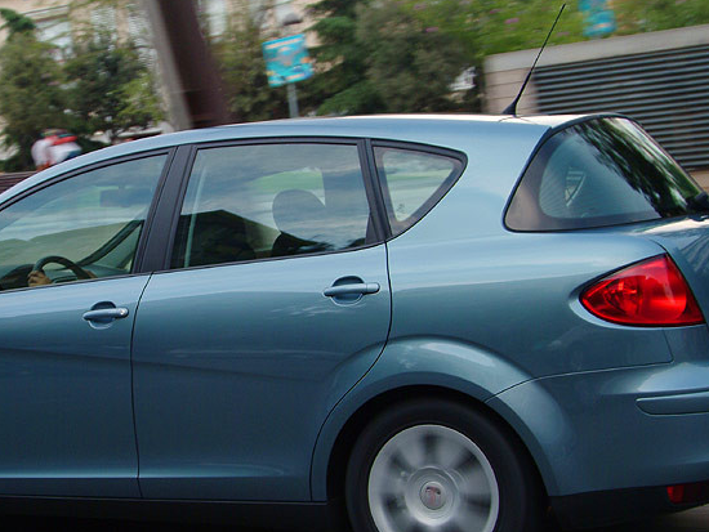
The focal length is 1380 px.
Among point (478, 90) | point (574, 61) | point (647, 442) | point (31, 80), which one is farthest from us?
point (31, 80)

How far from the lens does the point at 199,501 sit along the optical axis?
4.94 m

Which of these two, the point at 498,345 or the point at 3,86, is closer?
the point at 498,345

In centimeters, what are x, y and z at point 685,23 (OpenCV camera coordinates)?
(711, -523, 3086)

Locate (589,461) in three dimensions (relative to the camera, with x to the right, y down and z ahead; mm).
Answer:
(738, 618, 4409)

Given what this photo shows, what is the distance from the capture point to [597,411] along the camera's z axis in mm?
4402

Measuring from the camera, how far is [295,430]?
475 cm

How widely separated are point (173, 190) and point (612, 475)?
6.34 ft

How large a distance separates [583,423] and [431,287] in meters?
0.65

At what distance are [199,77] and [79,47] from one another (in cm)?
5029

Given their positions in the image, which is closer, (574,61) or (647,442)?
(647,442)

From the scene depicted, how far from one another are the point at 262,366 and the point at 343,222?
0.58 meters

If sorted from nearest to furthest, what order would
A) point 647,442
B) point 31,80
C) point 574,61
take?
point 647,442 < point 574,61 < point 31,80

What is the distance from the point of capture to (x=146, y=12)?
9.37m

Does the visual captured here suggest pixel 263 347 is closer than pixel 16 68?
Yes

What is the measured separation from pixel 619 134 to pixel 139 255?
1796 mm

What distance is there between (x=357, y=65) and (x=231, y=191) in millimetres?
43365

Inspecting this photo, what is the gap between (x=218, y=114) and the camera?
9370mm

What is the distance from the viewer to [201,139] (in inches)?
206

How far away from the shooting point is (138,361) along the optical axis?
4.98 m

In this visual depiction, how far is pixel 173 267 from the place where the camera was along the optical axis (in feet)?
16.6

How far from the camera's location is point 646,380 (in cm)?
437

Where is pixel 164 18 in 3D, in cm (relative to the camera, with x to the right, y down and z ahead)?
(-127, -165, 918)
